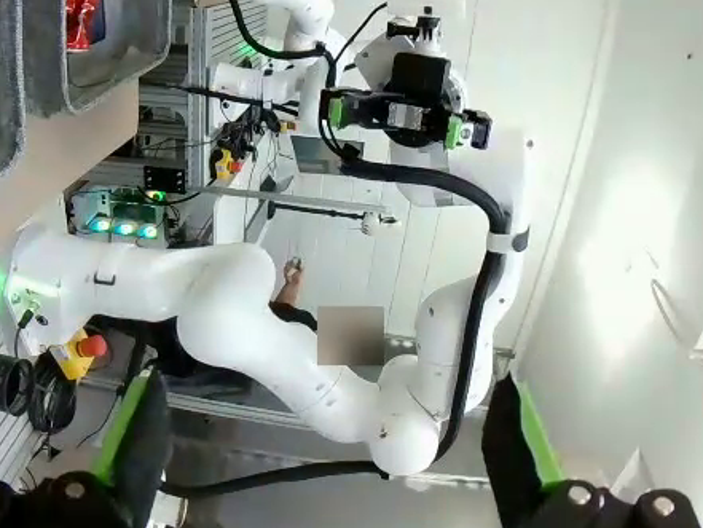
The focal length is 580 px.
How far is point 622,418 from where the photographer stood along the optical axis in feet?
8.354

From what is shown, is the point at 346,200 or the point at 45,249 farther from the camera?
the point at 346,200

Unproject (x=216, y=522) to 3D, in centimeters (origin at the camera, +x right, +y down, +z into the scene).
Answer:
(-69.2, 137.4, 280.3)

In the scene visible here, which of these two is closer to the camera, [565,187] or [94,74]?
[94,74]

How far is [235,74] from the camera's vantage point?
1804 mm

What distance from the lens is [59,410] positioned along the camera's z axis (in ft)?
3.099

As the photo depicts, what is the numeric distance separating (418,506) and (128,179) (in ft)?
7.603

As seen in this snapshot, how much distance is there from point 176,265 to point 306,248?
116.86 inches

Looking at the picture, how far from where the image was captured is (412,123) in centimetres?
50.7

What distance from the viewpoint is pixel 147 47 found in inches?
28.06

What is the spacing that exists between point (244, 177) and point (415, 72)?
1791 mm

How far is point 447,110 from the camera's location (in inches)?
20.18

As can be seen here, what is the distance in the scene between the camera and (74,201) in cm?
231.0

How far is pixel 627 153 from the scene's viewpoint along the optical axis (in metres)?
2.768

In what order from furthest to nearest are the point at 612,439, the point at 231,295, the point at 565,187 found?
the point at 565,187
the point at 612,439
the point at 231,295

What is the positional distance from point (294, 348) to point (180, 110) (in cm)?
122.1

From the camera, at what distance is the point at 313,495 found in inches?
120.11

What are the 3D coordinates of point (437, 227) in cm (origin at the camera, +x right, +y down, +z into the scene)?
(53.3, -22.4, 354.6)

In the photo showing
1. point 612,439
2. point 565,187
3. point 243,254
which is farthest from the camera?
point 565,187

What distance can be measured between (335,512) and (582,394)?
149.6cm

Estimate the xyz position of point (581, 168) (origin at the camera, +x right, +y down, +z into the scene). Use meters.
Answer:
(1.414, -0.573, 3.338)

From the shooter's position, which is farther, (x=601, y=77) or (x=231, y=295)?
(x=601, y=77)

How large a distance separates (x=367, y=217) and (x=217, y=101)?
1.375 metres
